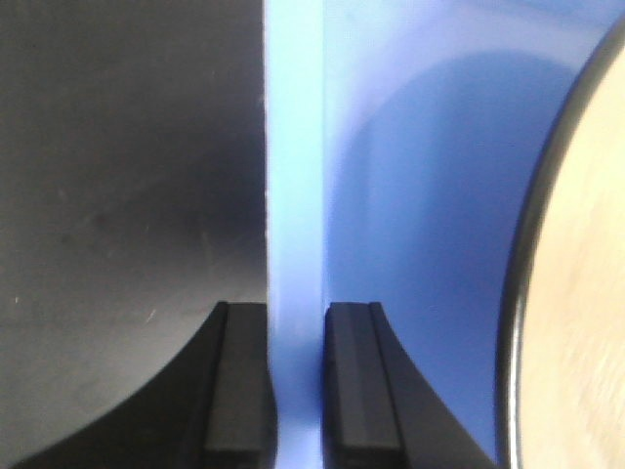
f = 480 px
Pixel <40, 26> has a depth from the camera of 25.8 cm.
From the viewpoint of this photo, pixel <258, 370> is 8.4 cm away.
Going straight from pixel <541, 437> to pixel <258, 370> covers 9.6 cm.
